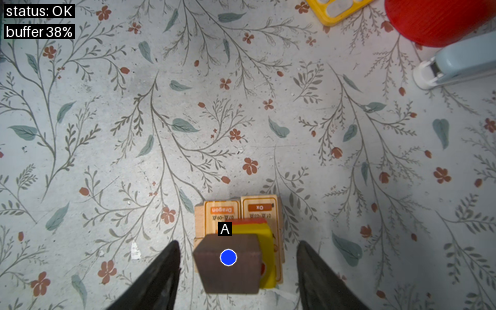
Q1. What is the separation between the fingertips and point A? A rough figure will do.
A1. About 2 centimetres

